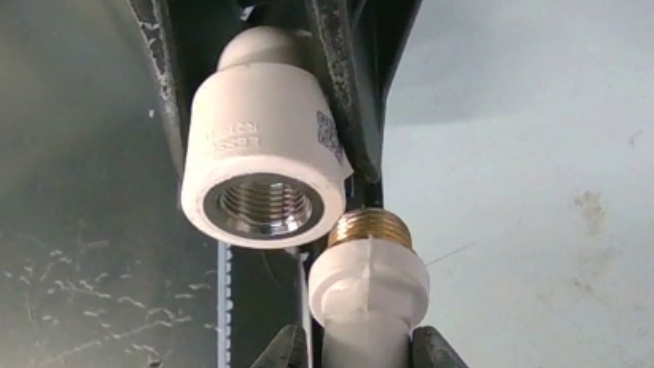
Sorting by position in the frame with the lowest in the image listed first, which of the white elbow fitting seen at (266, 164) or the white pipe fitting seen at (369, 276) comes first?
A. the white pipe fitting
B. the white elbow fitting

A

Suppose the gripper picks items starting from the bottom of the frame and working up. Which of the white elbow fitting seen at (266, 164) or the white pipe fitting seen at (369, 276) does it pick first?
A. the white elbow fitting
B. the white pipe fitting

B

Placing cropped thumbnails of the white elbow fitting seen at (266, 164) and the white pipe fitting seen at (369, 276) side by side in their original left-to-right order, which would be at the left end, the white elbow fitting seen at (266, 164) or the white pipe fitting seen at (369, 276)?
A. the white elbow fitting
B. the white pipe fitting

A

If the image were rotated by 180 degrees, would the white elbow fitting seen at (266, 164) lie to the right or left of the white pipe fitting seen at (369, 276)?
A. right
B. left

A

